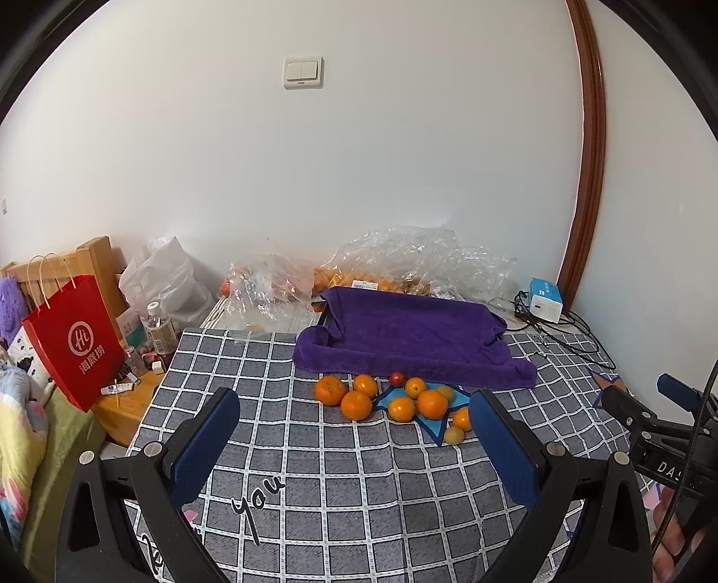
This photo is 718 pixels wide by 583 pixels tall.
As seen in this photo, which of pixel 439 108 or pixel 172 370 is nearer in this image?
pixel 172 370

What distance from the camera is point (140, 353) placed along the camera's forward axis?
59.3 centimetres

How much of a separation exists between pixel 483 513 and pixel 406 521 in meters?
0.088

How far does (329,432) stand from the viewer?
1.027 ft

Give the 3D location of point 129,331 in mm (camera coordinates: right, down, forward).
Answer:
(-619, 57, 574)

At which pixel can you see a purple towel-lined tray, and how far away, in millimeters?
(413, 337), 485 millimeters

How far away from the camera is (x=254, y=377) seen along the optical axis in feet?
1.245

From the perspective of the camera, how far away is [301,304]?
0.512 meters

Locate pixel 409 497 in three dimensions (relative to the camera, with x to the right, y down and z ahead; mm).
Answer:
(58, 195, 238)

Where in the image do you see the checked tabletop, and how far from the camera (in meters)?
(341, 485), 0.249 meters

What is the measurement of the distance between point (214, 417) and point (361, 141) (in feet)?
2.030

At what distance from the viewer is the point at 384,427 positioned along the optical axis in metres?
0.321

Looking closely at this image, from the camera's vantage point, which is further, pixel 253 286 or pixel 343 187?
pixel 343 187

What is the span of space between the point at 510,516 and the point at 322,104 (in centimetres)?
78.2

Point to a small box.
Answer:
(545, 299)

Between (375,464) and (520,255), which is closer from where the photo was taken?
(375,464)

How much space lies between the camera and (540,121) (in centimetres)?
47.1

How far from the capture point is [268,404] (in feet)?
1.120

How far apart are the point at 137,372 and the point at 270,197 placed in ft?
1.859

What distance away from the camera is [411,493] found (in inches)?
9.53

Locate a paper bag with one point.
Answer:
(74, 343)
